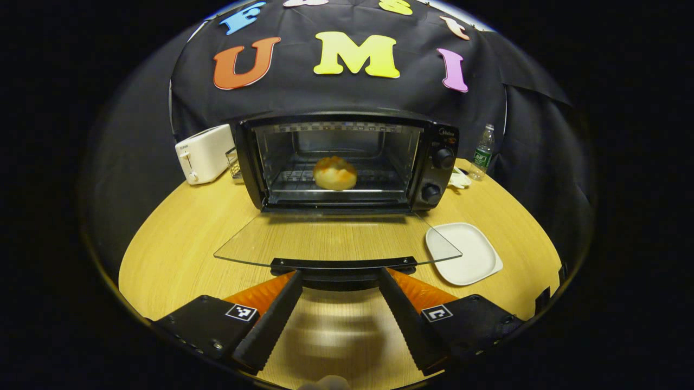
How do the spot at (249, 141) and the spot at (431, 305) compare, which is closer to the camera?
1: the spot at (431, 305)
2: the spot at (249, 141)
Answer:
1
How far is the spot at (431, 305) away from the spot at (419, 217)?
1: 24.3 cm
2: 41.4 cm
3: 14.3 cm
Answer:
1
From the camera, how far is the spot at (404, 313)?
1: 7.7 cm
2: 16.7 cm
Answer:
1
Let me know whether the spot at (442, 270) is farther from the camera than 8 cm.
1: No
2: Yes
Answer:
2
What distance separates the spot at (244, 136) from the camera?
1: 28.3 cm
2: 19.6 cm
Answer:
2
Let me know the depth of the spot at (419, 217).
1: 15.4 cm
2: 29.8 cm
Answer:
2
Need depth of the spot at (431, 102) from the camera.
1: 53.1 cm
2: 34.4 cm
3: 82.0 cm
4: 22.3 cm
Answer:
1
